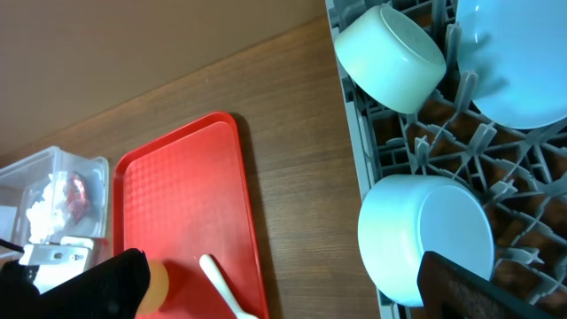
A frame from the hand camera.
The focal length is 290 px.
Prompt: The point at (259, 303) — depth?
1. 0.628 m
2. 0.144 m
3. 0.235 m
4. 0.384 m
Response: 4

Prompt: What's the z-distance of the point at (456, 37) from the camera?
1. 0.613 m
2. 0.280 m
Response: 2

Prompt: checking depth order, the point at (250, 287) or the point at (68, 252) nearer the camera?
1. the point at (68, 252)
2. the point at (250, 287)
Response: 1

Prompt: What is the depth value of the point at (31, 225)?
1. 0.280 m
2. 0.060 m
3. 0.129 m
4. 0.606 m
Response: 4

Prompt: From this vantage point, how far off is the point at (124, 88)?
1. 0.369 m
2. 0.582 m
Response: 2

